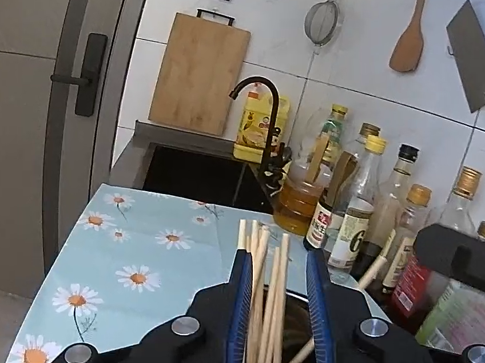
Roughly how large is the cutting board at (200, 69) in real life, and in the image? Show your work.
Actual span: about 36.1 cm
Edge pixels: (184, 128), (214, 21)
Apparent span = sqrt((214 - 184)^2 + (128 - 21)^2) = 111 px
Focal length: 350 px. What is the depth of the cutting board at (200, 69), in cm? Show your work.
Depth = focal length * actual span / apparent span = 350 * 36.1 / 111 = 113.8 cm
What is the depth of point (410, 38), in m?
0.64
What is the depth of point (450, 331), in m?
0.34
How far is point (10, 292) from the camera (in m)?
1.18
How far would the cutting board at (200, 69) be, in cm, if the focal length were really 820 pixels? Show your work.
Depth = focal length * actual span / apparent span = 820 * 36.1 / 111 = 266.7 cm
